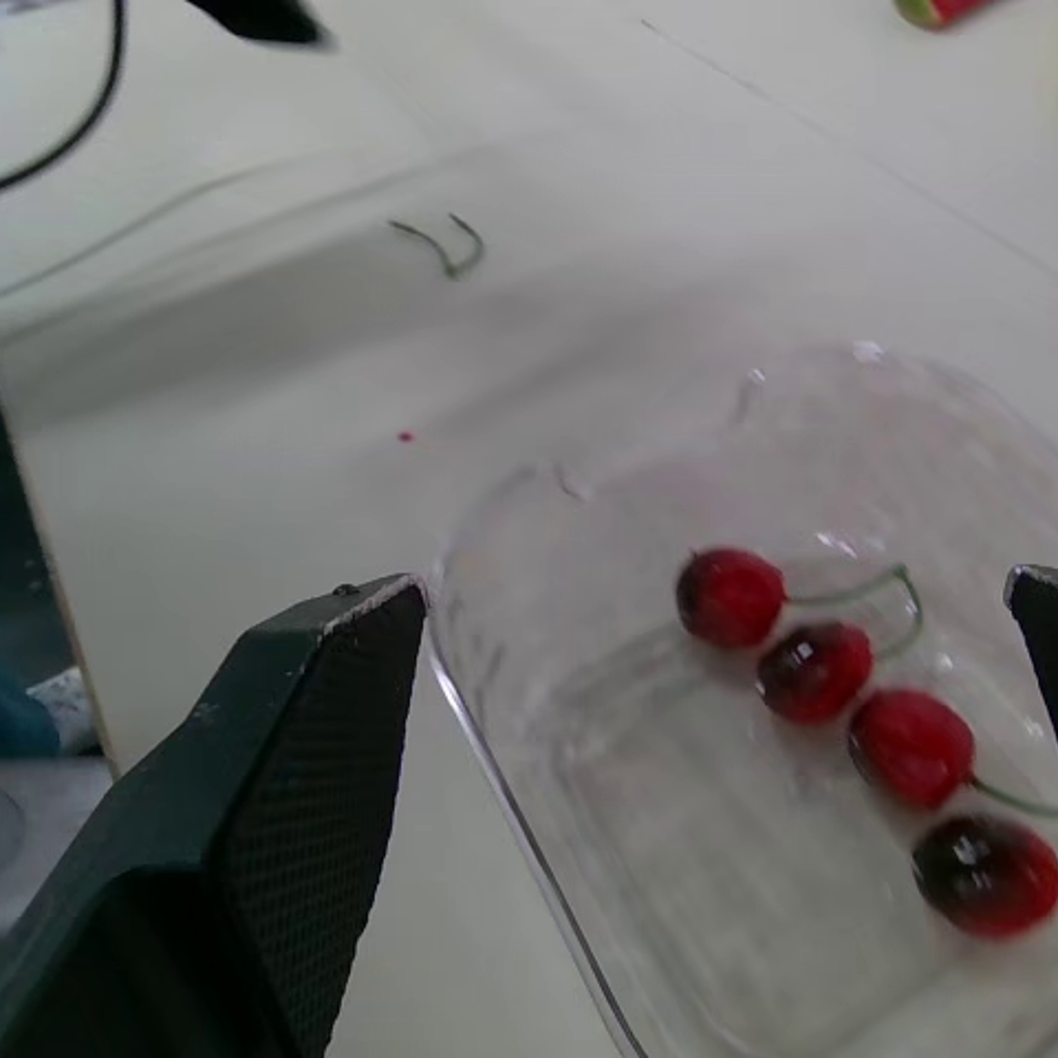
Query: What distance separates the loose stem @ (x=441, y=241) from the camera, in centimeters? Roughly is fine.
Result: It's about 39 centimeters away.
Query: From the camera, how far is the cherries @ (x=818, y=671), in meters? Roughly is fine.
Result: Depth: 0.22 meters.
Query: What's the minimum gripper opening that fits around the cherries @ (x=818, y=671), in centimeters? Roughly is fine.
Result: Roughly 3 centimeters.
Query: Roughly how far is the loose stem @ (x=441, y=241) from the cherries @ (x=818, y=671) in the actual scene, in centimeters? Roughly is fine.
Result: Around 27 centimeters, point to point.
